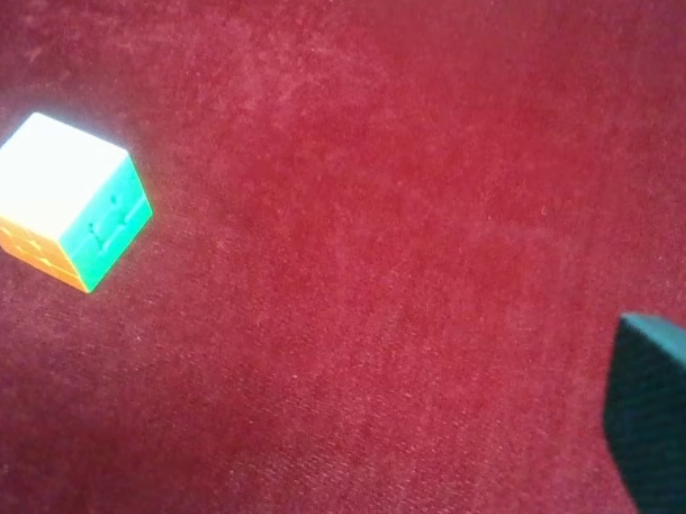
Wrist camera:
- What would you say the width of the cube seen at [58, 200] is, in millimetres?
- Roughly 78 millimetres.
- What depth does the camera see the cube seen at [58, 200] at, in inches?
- 14.8 inches.
